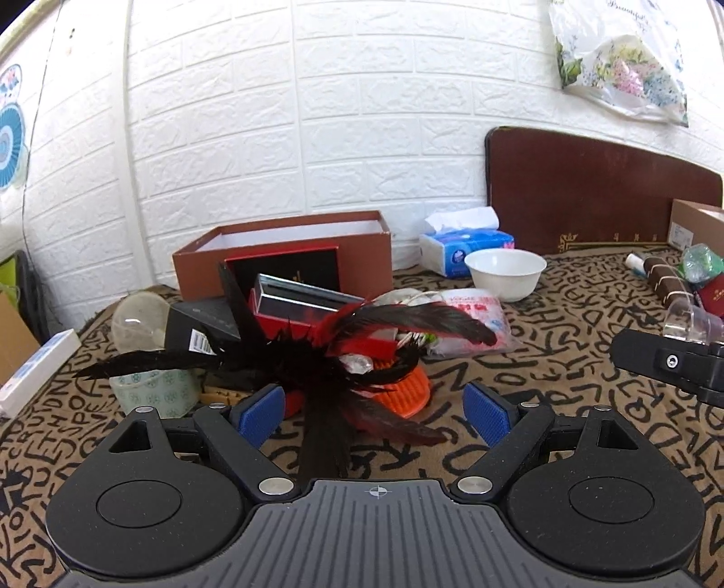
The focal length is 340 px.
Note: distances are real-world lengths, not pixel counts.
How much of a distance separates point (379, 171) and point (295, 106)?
0.595 feet

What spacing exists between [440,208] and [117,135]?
62.0cm

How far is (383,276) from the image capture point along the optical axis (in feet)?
1.328

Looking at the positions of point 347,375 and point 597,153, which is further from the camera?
point 597,153

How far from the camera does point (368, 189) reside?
54.3cm

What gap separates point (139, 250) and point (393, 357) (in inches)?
20.85

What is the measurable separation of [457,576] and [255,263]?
374 mm

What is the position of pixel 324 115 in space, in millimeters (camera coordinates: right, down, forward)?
(-84, -312, 481)

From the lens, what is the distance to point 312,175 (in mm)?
522

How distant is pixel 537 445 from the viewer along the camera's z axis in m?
0.072

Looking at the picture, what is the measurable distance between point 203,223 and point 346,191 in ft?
0.853

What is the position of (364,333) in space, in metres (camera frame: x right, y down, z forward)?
(-0.008, 0.017, 0.224)

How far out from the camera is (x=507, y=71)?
0.467 m

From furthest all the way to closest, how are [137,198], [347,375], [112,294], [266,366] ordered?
[112,294], [137,198], [347,375], [266,366]

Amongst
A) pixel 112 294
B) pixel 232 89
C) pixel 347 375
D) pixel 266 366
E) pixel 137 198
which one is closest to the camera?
pixel 266 366

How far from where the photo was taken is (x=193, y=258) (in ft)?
1.221

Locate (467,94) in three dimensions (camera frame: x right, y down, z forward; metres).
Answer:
(0.157, -0.367, 0.484)

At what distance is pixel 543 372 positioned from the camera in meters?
0.293

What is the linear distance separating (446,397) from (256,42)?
59.4 centimetres

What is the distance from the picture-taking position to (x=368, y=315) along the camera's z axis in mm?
212

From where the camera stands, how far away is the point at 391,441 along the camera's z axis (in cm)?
24.0

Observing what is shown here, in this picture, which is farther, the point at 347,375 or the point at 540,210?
the point at 540,210

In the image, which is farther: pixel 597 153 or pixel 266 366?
pixel 597 153
